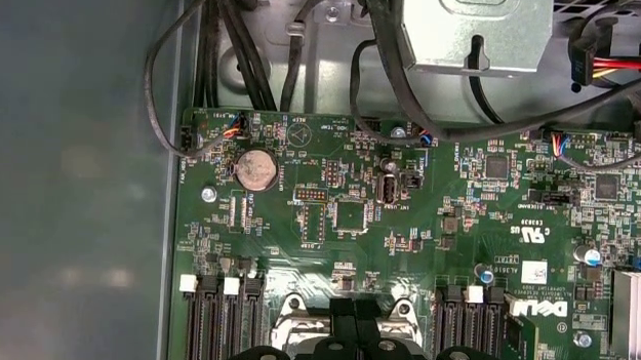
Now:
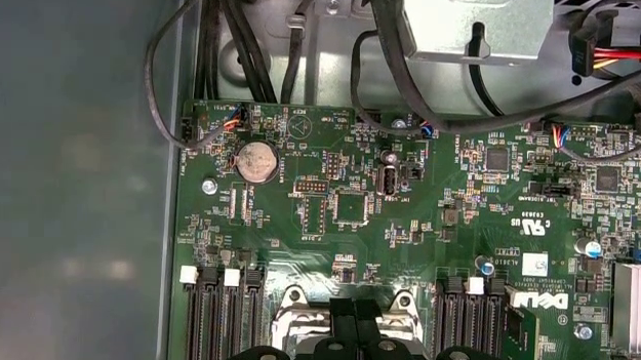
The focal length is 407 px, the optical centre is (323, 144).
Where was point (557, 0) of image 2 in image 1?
[556, 8]
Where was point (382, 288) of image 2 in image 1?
[381, 296]
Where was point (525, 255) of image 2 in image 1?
[525, 263]
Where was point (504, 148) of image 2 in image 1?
[503, 156]
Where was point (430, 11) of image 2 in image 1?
[429, 24]
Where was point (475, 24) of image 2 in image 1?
[474, 36]
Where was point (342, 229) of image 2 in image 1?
[341, 237]
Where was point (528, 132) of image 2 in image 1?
[528, 140]
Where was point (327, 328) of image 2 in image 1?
[327, 333]
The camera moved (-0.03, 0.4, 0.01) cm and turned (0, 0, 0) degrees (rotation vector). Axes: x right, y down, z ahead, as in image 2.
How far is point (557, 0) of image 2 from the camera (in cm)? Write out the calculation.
Match in image 1: (556, 8)
Lens distortion: small
Without the rotation = (556, 8) rotated by (0, 0, 0) degrees = (556, 8)
Parallax in y = 8 - 0 = 8 px, too small to triangulate
Estimated depth ≈ 21.0 cm
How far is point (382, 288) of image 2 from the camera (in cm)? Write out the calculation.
Match in image 1: (381, 296)
Lens distortion: small
Without the rotation = (381, 296) rotated by (0, 0, 0) degrees = (381, 296)
Parallax in y = 296 - 288 = 8 px, too small to triangulate
Estimated depth ≈ 20.6 cm
